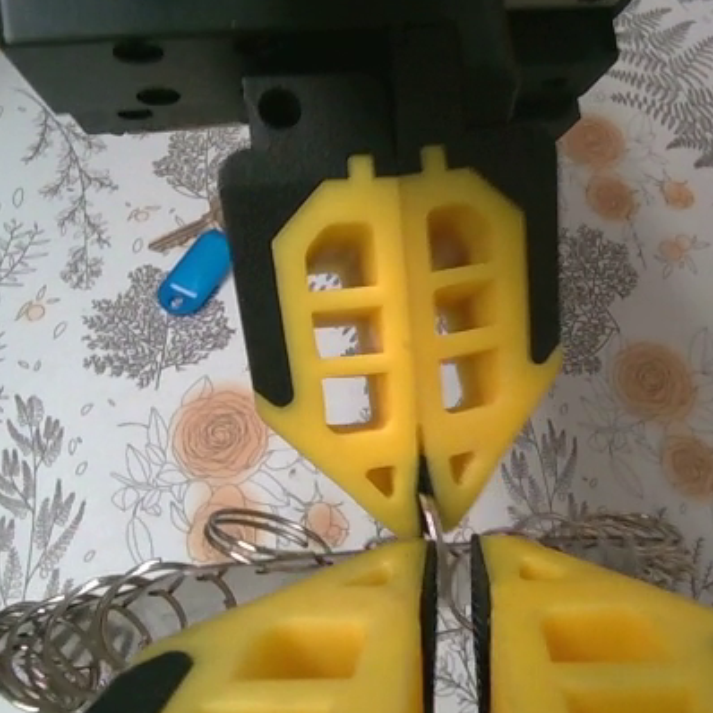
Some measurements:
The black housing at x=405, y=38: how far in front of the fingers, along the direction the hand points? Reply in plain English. Estimated 40 mm.
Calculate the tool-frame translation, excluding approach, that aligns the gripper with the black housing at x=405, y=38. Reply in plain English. You'd move 7 mm left and 64 mm up.
